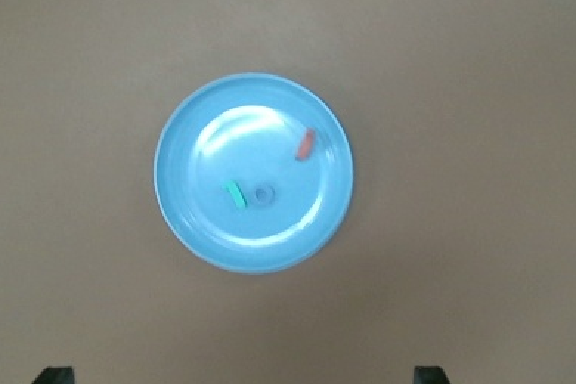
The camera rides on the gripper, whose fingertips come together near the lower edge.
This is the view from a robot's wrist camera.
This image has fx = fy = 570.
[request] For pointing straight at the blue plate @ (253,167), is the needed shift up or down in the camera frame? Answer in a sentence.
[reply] The answer is up.
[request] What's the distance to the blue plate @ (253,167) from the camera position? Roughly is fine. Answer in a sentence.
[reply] I'd say 59 centimetres.
